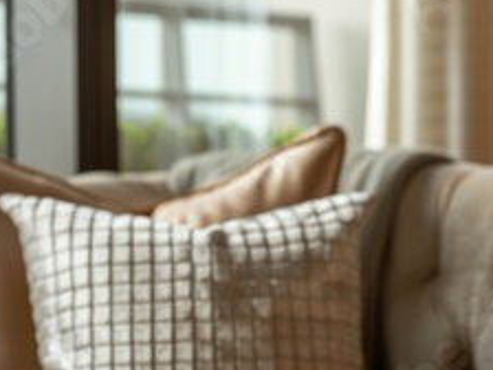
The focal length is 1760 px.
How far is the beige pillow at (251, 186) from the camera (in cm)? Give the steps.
Opposite edges: (157, 219), (343, 130)
True span ≈ 30.7 cm
Span in pixels = √((343 − 157)² + (219 − 130)²) = 206 px
Depth = focal length × true span ÷ span in pixels = 1760 × 30.7 ÷ 206 = 262.3 cm
